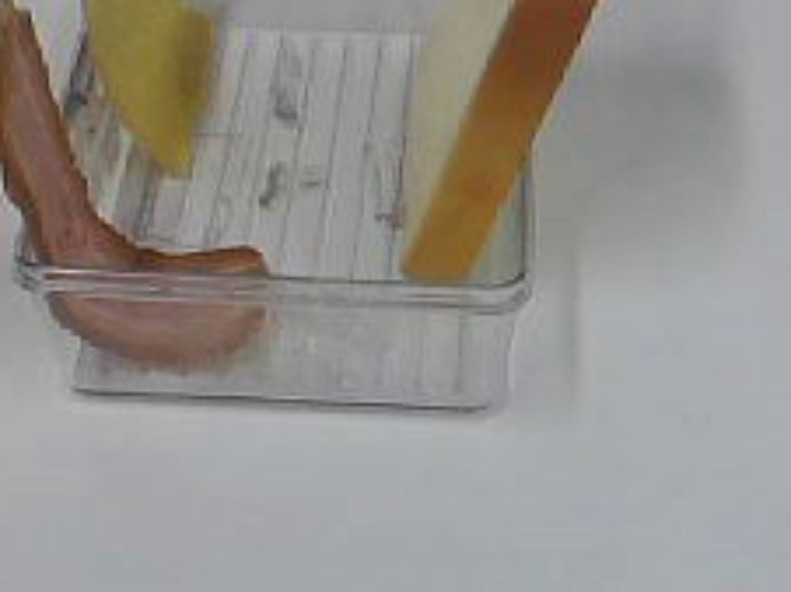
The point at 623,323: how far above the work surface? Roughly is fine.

~0.00 meters

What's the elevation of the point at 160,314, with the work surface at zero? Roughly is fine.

~0.03 meters

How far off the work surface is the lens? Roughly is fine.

~0.35 meters

